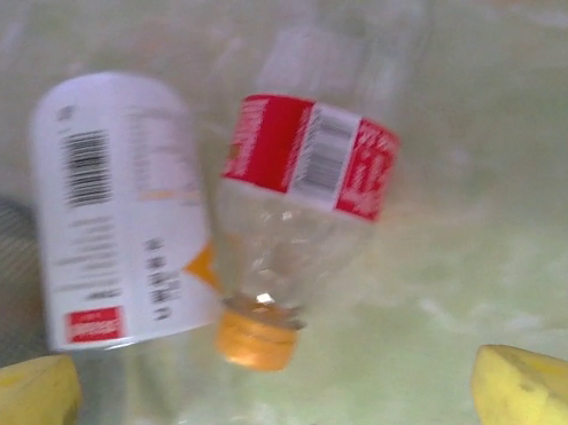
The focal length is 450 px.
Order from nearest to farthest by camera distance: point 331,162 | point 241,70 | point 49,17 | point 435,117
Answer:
point 331,162 < point 435,117 < point 241,70 < point 49,17

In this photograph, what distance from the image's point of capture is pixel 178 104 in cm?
17.3

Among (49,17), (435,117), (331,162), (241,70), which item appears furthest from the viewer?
(49,17)

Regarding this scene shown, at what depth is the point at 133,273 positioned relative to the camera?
152 millimetres

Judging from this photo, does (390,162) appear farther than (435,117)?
No

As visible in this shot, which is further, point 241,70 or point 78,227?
point 241,70

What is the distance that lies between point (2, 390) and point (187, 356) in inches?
5.61

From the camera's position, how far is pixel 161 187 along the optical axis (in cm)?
15.8

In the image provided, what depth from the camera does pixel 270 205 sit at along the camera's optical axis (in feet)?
0.489

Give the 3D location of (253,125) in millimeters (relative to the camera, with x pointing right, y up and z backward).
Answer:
(-11, 31, -158)

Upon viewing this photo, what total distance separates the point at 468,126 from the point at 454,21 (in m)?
0.048

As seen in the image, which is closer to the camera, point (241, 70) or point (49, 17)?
point (241, 70)

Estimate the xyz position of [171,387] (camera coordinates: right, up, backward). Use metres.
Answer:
(-0.054, -0.083, -0.212)

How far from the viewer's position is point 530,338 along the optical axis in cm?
17.6

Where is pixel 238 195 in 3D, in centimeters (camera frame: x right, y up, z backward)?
(-1.6, 0.6, -15.7)

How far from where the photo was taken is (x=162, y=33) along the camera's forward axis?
233 millimetres

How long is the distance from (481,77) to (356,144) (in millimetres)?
79

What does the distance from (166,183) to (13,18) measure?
19.6cm

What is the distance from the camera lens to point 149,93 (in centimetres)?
16.4

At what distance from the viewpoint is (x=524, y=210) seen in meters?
0.181

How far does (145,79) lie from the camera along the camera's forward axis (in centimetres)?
16.6

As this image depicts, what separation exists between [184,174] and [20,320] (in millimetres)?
88

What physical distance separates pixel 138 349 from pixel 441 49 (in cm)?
19.9
